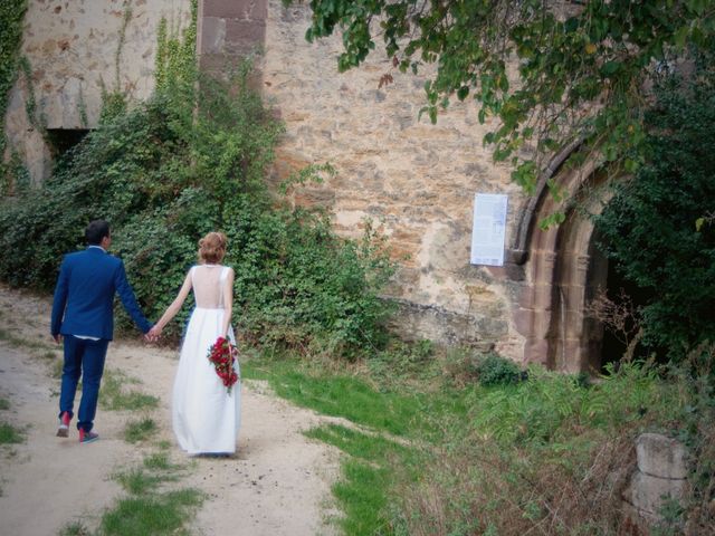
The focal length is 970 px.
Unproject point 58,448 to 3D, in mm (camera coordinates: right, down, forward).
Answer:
(-2028, 1224, 6559)

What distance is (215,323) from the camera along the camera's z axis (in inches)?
270

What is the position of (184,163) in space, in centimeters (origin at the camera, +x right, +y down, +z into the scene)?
(-208, -126, 1163)

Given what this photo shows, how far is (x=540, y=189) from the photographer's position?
1080 centimetres

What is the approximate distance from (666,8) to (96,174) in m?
7.45

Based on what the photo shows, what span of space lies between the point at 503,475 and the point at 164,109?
7941 millimetres

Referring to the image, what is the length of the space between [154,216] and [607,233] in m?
5.19

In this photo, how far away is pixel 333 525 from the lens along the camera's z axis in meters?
5.73

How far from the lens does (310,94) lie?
1166 cm

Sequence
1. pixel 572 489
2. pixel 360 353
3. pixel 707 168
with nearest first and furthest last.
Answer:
pixel 572 489 → pixel 707 168 → pixel 360 353

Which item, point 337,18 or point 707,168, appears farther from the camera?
point 707,168

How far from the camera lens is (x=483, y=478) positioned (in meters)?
5.49

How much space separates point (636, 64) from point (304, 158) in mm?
5636

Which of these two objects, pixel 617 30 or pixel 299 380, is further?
pixel 299 380

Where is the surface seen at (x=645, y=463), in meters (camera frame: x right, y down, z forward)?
(1.54, 1.05, 5.18)

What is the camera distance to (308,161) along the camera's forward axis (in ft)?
38.4

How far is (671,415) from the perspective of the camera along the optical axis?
5.60 m

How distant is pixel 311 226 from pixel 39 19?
5328 mm

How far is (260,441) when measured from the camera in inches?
285

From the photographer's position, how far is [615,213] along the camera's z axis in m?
9.45

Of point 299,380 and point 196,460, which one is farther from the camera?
point 299,380

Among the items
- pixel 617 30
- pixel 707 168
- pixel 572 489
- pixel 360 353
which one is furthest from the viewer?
pixel 360 353

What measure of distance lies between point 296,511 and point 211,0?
7.74 meters
